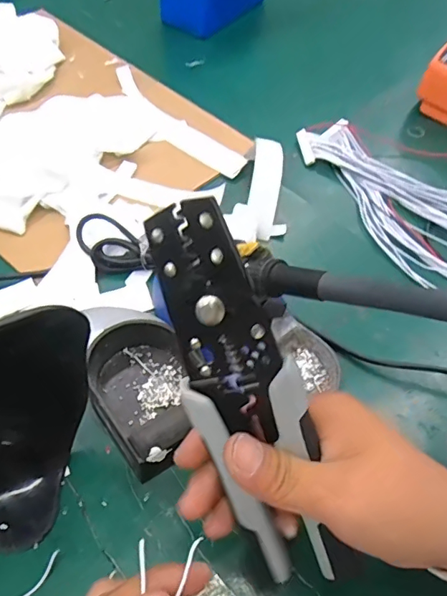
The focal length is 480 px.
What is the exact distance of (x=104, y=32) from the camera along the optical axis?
0.656 m

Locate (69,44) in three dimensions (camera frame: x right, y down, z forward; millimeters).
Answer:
(-175, -276, 599)

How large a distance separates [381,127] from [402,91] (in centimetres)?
5.7

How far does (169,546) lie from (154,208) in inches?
11.54

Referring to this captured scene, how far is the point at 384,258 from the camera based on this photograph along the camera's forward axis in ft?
1.422

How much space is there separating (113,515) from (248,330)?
0.165 meters

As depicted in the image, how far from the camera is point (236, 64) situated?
0.645 meters

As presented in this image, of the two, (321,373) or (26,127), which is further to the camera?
(26,127)

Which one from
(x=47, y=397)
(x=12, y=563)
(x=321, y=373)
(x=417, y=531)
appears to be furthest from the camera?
(x=321, y=373)

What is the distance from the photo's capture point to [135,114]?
1.727 feet

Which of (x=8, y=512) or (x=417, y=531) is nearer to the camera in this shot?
(x=417, y=531)

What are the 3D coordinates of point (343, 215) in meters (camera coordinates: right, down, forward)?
(0.111, -0.070, 0.469)

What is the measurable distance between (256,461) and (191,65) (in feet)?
1.751

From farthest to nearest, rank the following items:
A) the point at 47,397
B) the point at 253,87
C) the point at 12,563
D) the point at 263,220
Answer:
1. the point at 253,87
2. the point at 263,220
3. the point at 47,397
4. the point at 12,563

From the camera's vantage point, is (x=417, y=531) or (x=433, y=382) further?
(x=433, y=382)

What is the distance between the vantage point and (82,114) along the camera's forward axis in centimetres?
50.4

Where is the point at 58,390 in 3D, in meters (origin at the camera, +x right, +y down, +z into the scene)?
(-0.109, 0.064, 0.307)

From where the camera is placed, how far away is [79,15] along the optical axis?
669 mm

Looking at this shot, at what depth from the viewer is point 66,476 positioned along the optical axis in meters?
0.291

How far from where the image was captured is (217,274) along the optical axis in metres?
0.193

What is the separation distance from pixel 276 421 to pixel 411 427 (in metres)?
0.175

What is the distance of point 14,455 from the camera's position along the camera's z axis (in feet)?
0.941
